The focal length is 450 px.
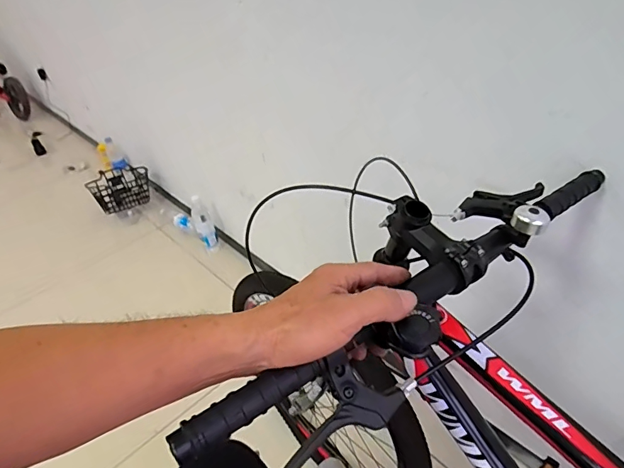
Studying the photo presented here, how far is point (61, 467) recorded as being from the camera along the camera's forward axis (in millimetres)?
1023

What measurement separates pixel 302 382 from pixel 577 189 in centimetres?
42.0

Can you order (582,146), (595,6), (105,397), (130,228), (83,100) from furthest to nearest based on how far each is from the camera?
1. (83,100)
2. (130,228)
3. (582,146)
4. (595,6)
5. (105,397)

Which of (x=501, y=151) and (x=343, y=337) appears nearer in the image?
(x=343, y=337)

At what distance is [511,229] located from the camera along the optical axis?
1.503ft

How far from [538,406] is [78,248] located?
1.95 metres

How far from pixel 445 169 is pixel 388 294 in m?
0.47

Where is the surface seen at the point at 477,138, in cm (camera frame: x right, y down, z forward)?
(26.2, -15.1, 70.0)

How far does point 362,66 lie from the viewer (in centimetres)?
74.5

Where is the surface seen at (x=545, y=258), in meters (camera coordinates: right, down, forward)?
(0.363, 0.039, 0.689)

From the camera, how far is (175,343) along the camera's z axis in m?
0.30

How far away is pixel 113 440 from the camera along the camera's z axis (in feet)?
3.53

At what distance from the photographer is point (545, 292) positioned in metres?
0.71

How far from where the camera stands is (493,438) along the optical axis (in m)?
0.99

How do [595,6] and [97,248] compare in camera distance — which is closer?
[595,6]

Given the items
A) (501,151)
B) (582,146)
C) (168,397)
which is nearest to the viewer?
(168,397)

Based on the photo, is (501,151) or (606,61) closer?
(606,61)

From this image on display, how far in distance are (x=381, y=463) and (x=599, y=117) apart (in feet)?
2.17

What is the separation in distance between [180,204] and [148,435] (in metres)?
1.01

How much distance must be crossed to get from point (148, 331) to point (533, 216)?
359 millimetres

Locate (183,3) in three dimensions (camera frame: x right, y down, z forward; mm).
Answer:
(-464, -837, 1628)

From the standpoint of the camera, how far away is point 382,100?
743 mm

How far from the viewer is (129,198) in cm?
192.7
